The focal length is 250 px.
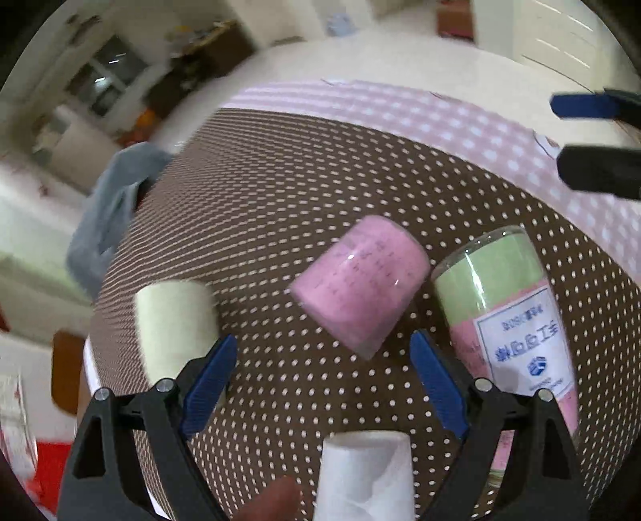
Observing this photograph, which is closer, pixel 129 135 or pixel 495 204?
pixel 495 204

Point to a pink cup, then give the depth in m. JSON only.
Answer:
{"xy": [361, 281], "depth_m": 0.147}

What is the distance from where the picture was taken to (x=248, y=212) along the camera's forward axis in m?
0.28

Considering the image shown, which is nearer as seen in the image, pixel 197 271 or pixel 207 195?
pixel 197 271

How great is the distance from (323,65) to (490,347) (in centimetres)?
240.7

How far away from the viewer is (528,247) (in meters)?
0.11

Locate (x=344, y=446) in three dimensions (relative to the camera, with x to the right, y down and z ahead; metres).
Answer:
(0.016, 0.120, 0.134)

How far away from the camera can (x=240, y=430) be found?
0.20 metres

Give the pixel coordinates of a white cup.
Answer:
(367, 479)

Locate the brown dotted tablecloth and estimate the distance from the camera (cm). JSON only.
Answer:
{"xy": [281, 209], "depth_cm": 26.5}

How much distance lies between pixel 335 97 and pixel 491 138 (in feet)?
0.74

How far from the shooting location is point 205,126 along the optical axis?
43.5cm

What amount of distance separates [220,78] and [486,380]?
3996 mm

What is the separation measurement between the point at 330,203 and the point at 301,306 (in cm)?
10.5

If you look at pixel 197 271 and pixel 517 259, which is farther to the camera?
pixel 197 271

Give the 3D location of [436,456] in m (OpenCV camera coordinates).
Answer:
(0.091, 0.149, 0.137)

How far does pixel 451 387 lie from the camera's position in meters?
0.07

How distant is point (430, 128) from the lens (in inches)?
9.03

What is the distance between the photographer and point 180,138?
7.141ft

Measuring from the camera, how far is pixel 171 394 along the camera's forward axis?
0.07m

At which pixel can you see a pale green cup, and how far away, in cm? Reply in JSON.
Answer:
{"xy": [176, 325], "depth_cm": 18.5}
